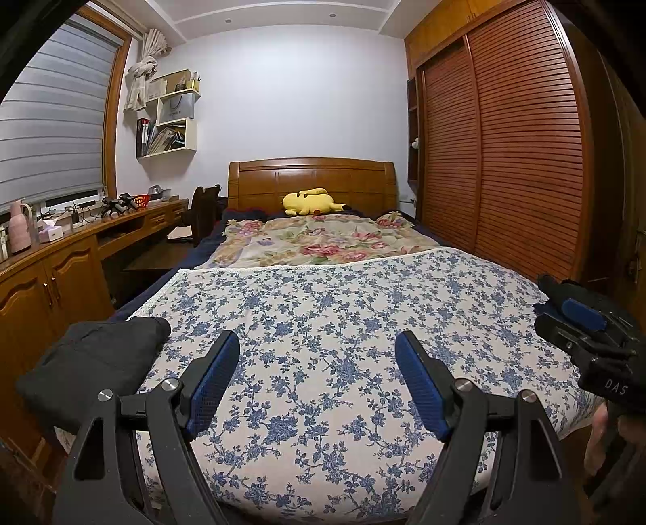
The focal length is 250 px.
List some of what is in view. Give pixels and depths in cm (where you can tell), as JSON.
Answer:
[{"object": "slatted wardrobe", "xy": [525, 162]}, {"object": "blue-flowered sheet", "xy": [323, 307], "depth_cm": 69.2}, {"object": "flowered quilt", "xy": [323, 242], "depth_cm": 136.4}, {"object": "folded black garment", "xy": [97, 360]}, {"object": "yellow plush toy", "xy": [311, 202], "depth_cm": 183.8}, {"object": "wooden headboard", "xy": [311, 178], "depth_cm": 194.0}]

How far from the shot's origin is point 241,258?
110.1 centimetres

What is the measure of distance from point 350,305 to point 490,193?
1032mm

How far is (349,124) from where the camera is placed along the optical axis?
6.136 ft

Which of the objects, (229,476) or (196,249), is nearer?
(229,476)

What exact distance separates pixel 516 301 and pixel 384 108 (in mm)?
1981

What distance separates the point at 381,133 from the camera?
1.921m

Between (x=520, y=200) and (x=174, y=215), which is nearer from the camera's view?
(x=520, y=200)

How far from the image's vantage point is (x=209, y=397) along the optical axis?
0.257 feet

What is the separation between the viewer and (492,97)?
824mm

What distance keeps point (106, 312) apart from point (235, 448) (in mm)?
1067

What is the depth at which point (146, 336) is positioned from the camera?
0.437m

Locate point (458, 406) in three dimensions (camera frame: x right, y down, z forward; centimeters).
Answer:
(4.9, 4.6, 6.7)

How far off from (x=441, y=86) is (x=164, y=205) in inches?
86.61

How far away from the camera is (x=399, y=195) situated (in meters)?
2.127

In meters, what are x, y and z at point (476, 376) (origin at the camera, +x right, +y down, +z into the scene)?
(0.321, 0.210, 0.394)

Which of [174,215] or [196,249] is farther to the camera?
[174,215]

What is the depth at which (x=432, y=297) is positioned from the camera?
0.724m
